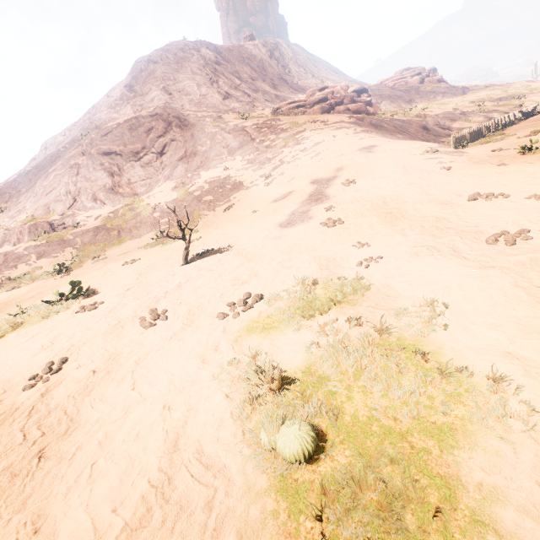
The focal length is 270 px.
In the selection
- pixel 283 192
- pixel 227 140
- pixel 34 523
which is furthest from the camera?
pixel 227 140

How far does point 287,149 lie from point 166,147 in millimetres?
12565

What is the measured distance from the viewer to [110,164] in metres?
24.5

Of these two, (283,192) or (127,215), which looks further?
(127,215)

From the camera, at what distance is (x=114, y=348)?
188 inches

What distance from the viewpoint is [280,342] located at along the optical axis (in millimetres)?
3631

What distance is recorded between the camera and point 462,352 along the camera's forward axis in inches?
105

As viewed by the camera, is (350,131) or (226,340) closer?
(226,340)

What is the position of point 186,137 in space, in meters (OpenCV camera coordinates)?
(-7.60, -12.03, 24.44)

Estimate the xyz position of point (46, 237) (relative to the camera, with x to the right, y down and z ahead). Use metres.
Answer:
(-15.37, -2.24, 18.59)

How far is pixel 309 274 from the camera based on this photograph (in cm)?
548

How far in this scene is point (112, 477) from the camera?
2441mm

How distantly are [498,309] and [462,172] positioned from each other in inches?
366

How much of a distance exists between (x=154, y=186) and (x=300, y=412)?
81.6ft

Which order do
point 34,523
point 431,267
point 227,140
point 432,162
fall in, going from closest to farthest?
point 34,523 → point 431,267 → point 432,162 → point 227,140

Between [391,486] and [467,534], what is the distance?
1.36 ft

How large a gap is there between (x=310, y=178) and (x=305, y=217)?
4875mm

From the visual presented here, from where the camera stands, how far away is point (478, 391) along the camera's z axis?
2.27 m

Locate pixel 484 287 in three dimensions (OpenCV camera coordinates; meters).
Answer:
(2.85, 0.23, 3.58)

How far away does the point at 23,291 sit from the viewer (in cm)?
1231

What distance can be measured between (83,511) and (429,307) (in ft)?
13.1

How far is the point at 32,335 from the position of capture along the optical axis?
6523 mm

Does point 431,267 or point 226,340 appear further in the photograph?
point 431,267
